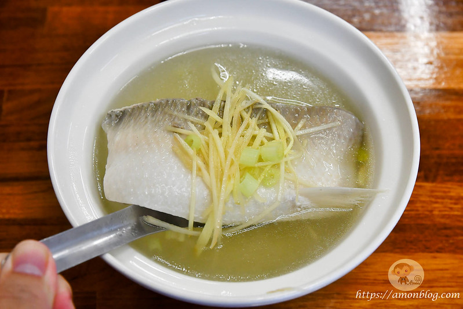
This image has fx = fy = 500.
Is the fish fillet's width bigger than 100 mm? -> Nope.
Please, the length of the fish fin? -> Approximately 49 mm.
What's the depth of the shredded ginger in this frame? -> Approximately 280 mm.
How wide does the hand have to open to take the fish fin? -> That'd be about 12 mm.
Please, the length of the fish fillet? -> Around 144 mm long.
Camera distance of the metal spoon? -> Estimated at 261 mm.
